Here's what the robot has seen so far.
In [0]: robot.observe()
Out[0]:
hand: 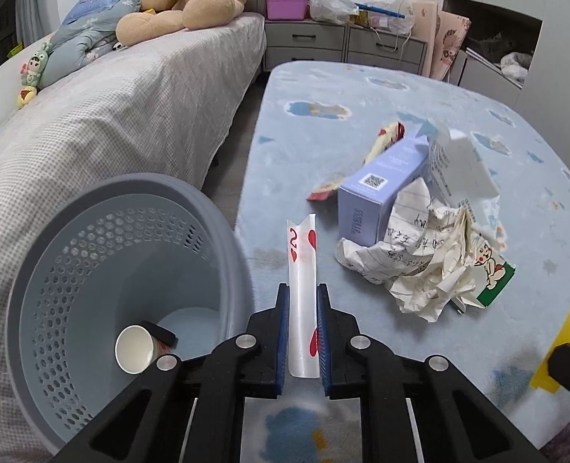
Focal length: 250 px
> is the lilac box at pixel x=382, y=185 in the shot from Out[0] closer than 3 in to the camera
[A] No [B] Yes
[A]
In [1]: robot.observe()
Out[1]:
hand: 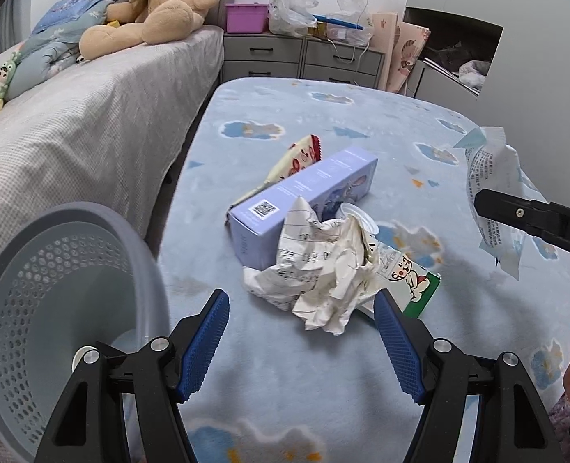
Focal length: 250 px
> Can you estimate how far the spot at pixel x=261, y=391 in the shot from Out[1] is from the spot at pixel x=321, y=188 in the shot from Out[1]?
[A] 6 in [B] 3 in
[A]
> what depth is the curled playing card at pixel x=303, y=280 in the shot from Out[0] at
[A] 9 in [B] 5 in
[B]
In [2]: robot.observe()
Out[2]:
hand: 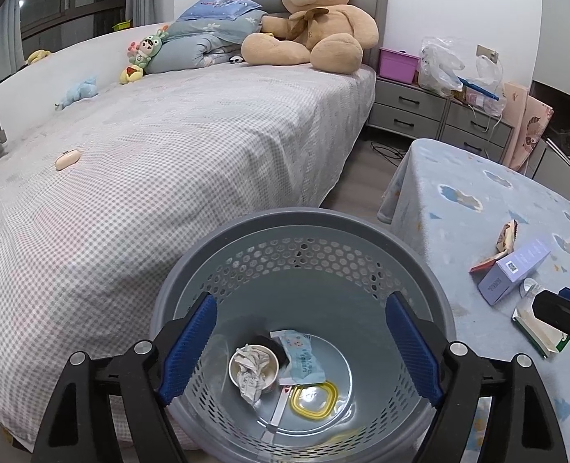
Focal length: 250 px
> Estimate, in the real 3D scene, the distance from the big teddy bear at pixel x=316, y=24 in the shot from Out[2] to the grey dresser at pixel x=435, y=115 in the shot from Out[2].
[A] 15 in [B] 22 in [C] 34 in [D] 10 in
[C]
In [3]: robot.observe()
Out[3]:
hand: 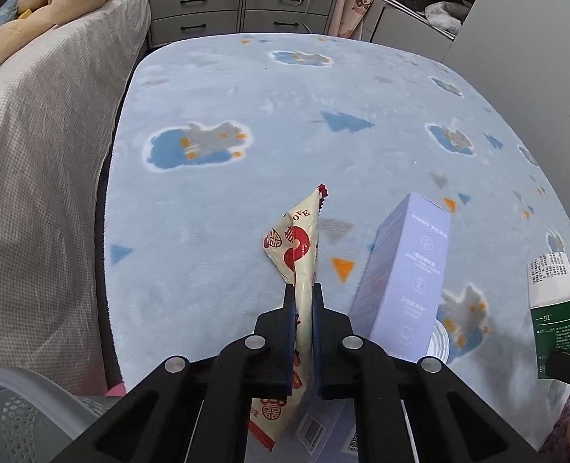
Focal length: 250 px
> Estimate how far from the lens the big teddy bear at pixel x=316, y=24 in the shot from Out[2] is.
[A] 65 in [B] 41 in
[B]
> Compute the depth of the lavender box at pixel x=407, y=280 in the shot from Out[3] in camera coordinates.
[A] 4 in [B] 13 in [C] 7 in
[A]
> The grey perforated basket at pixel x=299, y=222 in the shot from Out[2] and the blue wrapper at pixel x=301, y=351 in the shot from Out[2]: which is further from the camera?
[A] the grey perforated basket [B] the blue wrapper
[B]
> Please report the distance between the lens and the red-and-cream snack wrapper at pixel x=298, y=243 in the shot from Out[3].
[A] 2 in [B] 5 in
[B]
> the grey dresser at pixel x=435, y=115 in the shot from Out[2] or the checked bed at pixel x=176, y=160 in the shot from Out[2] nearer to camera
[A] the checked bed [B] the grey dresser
[A]
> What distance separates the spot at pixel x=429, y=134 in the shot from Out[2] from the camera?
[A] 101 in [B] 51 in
[B]
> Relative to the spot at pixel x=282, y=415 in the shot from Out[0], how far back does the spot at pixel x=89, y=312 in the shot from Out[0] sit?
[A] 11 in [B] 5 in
[B]
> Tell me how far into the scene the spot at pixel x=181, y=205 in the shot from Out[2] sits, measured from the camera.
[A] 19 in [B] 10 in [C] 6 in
[B]
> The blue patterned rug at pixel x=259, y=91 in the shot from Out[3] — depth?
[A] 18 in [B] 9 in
[B]
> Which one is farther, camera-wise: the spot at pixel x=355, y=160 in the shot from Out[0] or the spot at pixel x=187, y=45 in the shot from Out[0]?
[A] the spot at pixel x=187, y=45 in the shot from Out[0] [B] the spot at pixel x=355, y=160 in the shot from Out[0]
[A]
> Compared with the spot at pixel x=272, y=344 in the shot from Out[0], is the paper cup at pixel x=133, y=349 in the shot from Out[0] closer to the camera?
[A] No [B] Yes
[A]
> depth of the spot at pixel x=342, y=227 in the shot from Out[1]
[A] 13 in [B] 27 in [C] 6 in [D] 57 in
[C]
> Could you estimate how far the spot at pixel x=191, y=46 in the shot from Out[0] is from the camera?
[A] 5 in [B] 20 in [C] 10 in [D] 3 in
[B]
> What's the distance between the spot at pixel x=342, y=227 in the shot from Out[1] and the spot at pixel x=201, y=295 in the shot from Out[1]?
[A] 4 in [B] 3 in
[A]
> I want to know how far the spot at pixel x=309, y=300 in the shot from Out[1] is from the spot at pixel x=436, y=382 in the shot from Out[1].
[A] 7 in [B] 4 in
[B]
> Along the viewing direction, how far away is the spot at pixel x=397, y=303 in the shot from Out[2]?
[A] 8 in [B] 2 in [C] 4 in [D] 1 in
[C]
